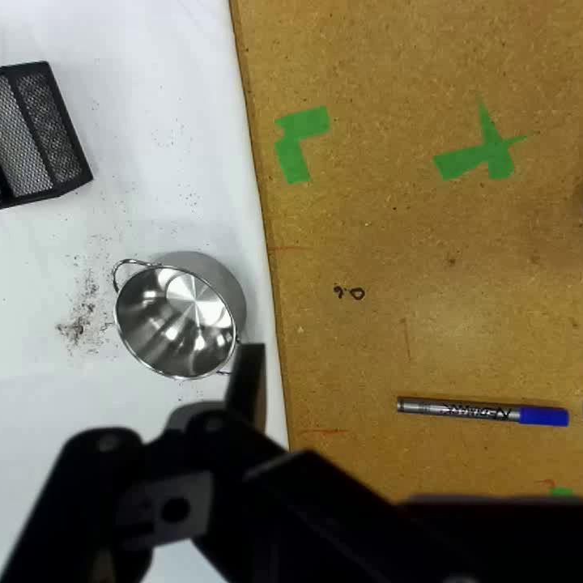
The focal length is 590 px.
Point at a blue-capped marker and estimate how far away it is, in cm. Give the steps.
Pixel: (482, 411)
Opposite edges: (396, 405), (569, 417)
Size in the image = √((569 − 396)² + (417 − 405)²) = 173 px
Physical size ≈ 16.3 cm
Distance = focal length × physical size / size in the image = 590 × 16.3 / 173 = 55.6 cm
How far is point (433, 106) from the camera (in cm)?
48.8
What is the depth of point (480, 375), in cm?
57.6
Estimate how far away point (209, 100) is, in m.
0.514
